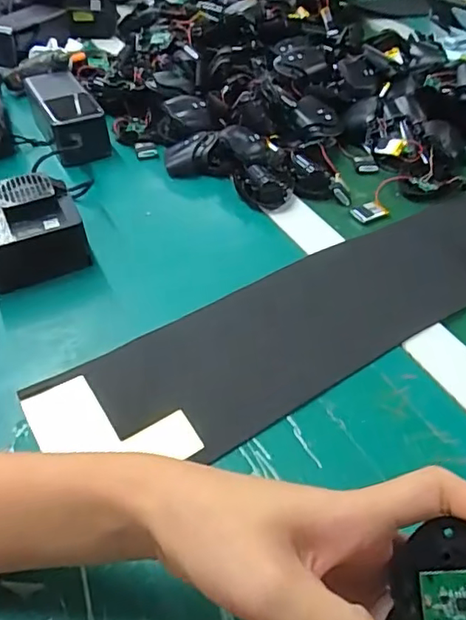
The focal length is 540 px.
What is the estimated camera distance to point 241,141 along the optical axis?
1.702 ft

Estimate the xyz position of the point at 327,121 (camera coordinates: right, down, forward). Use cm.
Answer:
(10.2, -20.3, 56.5)

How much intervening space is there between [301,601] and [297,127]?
0.50 metres

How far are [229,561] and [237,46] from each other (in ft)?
2.03

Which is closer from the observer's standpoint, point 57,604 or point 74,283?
point 57,604

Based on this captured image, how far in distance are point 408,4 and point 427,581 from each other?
1.05m

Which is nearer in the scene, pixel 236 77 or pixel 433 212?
pixel 433 212

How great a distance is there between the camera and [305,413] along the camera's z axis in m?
0.34

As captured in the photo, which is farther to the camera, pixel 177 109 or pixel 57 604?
pixel 177 109

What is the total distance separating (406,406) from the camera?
0.34 metres

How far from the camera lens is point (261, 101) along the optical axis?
0.57 m

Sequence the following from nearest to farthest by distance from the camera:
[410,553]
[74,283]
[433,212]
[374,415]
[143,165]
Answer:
1. [410,553]
2. [374,415]
3. [74,283]
4. [433,212]
5. [143,165]

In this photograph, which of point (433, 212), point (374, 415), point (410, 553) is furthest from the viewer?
point (433, 212)

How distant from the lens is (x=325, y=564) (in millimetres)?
195

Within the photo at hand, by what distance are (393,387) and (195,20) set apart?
543 millimetres

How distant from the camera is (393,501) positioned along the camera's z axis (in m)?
0.20

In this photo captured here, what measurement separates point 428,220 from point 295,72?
25.0 centimetres

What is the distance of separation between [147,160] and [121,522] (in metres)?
0.41

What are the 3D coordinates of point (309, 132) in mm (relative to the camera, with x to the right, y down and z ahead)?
(82, -191, 568)

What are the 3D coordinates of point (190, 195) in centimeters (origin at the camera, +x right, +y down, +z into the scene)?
(-4.1, -11.2, 52.1)

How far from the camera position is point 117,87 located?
0.59 m

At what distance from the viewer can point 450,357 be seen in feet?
1.21
